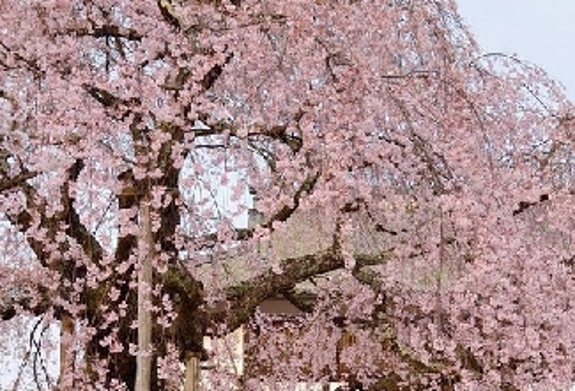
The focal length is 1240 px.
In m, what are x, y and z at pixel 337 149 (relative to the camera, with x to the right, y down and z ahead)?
(0.35, -0.32, 8.86)

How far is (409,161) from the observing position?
9309mm

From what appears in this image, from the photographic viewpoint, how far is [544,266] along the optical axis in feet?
30.1

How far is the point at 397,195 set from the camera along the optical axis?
9620mm

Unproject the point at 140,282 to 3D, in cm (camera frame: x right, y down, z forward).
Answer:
(-102, 60, 859)

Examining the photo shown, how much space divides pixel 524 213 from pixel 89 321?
3697mm

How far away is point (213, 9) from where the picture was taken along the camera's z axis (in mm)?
9287

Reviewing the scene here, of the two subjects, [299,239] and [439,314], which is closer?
[439,314]

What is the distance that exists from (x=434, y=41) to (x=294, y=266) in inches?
88.9

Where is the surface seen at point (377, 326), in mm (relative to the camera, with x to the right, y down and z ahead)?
(790, 1145, 10816)

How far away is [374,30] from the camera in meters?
9.25

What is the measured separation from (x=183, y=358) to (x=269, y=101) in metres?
2.47

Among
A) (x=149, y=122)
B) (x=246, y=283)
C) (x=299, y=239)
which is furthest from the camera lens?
(x=299, y=239)

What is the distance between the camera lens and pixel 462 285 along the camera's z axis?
9046 mm

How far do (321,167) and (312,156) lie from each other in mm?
149

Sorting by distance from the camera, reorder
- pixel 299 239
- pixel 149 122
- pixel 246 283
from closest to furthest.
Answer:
pixel 149 122
pixel 246 283
pixel 299 239

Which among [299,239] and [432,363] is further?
[299,239]

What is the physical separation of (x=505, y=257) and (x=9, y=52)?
3.95 metres

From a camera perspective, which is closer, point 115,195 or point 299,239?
point 115,195

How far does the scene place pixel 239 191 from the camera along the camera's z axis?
899cm

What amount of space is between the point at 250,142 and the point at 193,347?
74.7 inches

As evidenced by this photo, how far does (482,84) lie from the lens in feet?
33.2

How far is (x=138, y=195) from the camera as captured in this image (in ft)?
29.8
